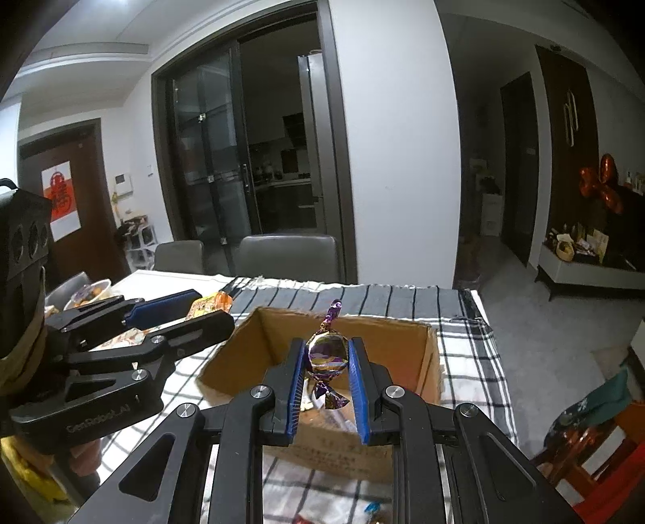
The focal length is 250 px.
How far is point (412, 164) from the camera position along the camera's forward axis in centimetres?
111.7

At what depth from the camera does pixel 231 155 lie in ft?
4.864

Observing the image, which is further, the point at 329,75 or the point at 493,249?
the point at 493,249

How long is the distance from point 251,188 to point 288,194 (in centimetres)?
195.6

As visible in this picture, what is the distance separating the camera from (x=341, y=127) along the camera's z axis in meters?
1.131

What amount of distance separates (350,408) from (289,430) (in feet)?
0.962

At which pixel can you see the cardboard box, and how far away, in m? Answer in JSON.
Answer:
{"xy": [411, 358], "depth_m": 0.288}

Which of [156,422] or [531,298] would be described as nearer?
[156,422]

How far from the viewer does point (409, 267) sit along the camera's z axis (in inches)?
54.98

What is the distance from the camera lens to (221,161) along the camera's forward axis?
59.86 inches

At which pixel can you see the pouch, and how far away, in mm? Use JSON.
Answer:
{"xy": [207, 304], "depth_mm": 147}

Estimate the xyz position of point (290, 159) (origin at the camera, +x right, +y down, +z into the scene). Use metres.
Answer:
(-0.569, -1.852, 3.551)

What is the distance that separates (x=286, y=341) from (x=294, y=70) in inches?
146.98

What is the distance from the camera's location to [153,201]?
172.4cm

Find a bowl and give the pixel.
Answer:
[90, 292]

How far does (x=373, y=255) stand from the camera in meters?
1.429

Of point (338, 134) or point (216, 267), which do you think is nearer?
point (338, 134)

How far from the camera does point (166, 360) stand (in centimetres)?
9.1

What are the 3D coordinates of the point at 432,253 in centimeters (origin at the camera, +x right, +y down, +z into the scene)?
(59.7, -13.6, 131.1)

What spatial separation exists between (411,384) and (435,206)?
3.666ft
